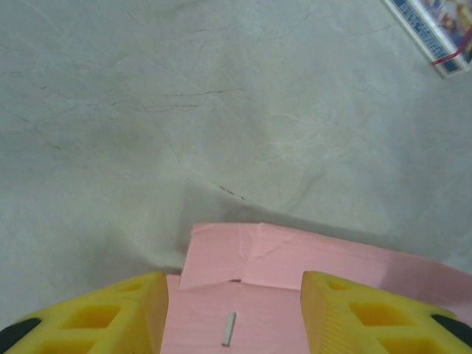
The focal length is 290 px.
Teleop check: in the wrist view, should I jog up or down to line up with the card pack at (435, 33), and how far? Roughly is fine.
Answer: Looks like 75 millimetres up.
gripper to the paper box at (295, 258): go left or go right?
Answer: Pretty sure it's right.
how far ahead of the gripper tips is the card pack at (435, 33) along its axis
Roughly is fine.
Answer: 167 millimetres forward.
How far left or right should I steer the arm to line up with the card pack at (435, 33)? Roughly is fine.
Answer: 149 millimetres to the right.
